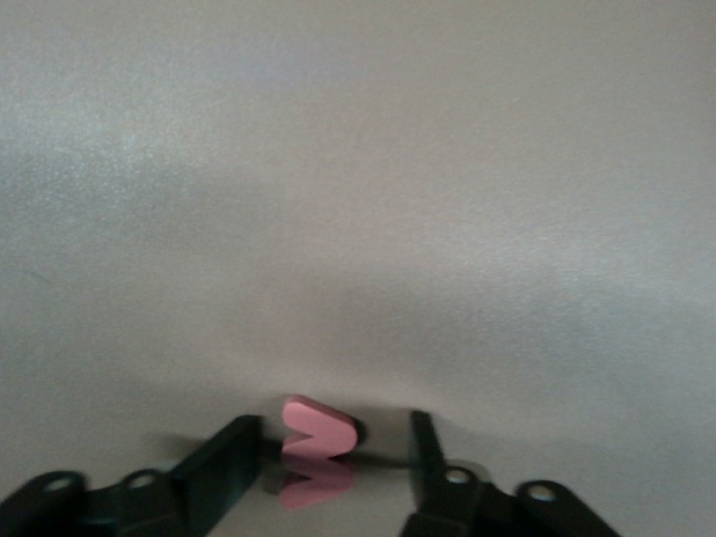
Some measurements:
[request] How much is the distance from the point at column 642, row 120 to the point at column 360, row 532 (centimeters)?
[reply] 17.2 centimeters
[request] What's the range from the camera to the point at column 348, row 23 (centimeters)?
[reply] 14.3 centimeters
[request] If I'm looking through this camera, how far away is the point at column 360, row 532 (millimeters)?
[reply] 153 millimeters
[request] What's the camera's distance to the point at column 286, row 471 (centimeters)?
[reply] 14.9 centimeters
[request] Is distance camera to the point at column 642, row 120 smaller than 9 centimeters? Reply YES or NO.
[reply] NO
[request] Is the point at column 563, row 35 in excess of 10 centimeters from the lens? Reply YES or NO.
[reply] YES
